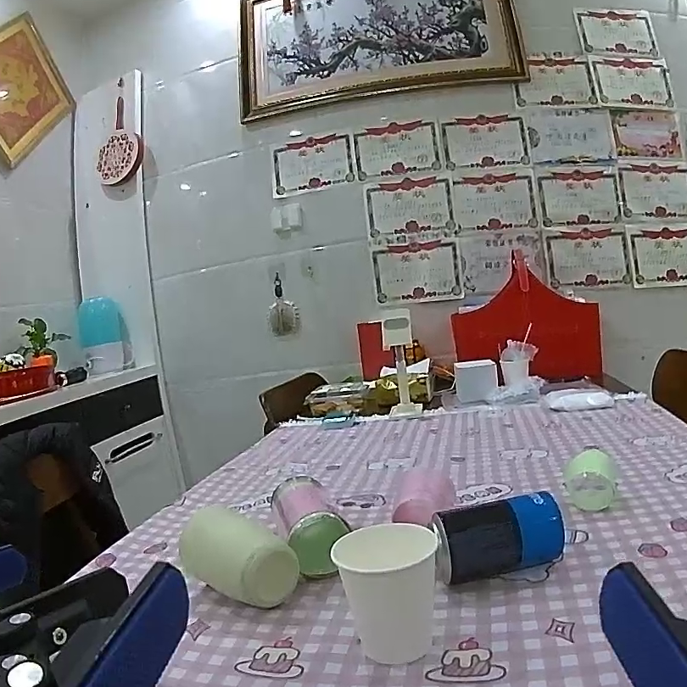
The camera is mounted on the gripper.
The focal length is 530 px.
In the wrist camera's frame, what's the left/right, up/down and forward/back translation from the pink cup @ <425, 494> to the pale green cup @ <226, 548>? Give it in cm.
18 cm to the left, 3 cm down and 11 cm back
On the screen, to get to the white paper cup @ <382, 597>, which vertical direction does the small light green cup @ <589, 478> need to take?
down
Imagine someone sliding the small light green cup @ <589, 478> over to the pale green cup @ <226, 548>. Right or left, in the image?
left
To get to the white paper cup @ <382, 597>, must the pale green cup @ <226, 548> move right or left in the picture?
right
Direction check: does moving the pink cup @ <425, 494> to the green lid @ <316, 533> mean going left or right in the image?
left
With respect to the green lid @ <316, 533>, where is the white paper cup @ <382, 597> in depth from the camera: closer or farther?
closer
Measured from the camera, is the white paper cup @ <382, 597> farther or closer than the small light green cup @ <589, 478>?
closer
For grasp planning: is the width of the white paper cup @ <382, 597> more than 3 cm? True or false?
true
